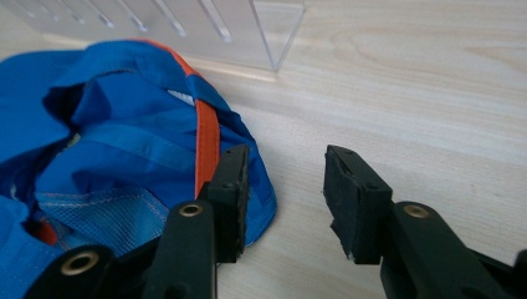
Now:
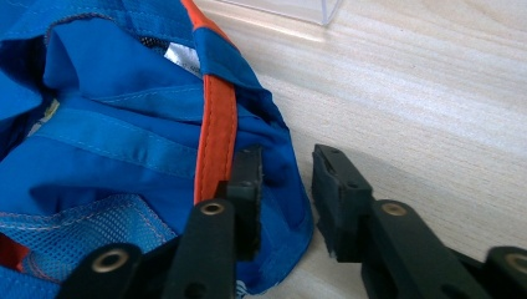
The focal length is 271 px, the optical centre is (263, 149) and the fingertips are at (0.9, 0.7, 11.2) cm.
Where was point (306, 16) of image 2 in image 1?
[261, 65]
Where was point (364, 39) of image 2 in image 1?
[300, 77]
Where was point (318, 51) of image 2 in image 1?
[271, 87]
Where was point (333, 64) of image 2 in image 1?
[282, 94]
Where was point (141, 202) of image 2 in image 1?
[147, 193]
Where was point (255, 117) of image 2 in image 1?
[231, 131]
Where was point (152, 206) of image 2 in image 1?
[156, 195]
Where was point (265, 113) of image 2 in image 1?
[236, 130]
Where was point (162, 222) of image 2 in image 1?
[164, 207]
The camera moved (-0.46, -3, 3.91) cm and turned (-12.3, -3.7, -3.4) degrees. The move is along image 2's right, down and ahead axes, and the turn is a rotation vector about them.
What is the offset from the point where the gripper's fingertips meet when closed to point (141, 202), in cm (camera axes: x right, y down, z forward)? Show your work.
Same point in image 1: (147, 193)
Lens distortion: small
With the camera's turn undone = (147, 193) rotated by (12.3, 3.7, 3.4) degrees = (168, 128)
Disparity in y = 128 - 202 = -74 px
Pixels from centre = 128 - 149 = -21 px
Depth = (focal length * move down - pixels from centre * move ahead) / disparity = (271 * (-3) - (-21) * 3.91) / (-74) = (-813 - (-82.11)) / (-74) = -730.89 / (-74) = 9.9 cm
Right of the camera = (x - centre x) * depth / focal length = (141 - 263) * 9.9 / 271 = -4.5 cm
Down from the camera = (y - centre y) * depth / focal length = (202 - 149) * 9.9 / 271 = 1.9 cm
From the fingertips = (right, down, depth) - fingertips = (-4.5, 1.9, 9.9) - (0.9, 0.7, 11.2) = (-5.4, 1.2, -1.3) cm
Between the fingers? no
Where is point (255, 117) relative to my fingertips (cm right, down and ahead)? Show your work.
Same point in image 1: (231, 131)
Lens distortion: small
With the camera's turn undone = (231, 131) rotated by (12.3, 3.7, 3.4) degrees = (251, 70)
Disparity in y = 70 - 117 = -47 px
Pixels from centre = 70 - 149 = -79 px
Depth = (focal length * move down - pixels from centre * move ahead) / disparity = (271 * (-3) - (-79) * 3.91) / (-47) = (-813 - (-308.89)) / (-47) = -504.11 / (-47) = 10.7 cm
Right of the camera = (x - centre x) * depth / focal length = (255 - 263) * 10.7 / 271 = -0.3 cm
Down from the camera = (y - centre y) * depth / focal length = (117 - 149) * 10.7 / 271 = -1.3 cm
From the fingertips = (right, down, depth) - fingertips = (-0.3, -1.3, 10.7) - (0.9, 0.7, 11.2) = (-1.2, -2.0, -0.5) cm
Between the fingers? no
